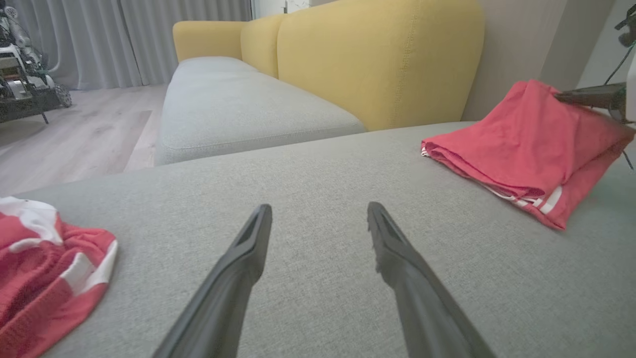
[request] In this picture, how far from the camera is the yellow backrest at pixel (378, 59) in millimeters? Format: JSON
[reply] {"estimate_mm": 673}
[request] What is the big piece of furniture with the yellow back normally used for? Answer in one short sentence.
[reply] It is normally used for sitting or lounging on.
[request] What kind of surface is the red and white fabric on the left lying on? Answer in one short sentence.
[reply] It is lying on a flat, grey, fabric-covered surface that looks like a sofa seat.
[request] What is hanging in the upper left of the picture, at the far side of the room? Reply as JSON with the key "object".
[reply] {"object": "grey curtain"}
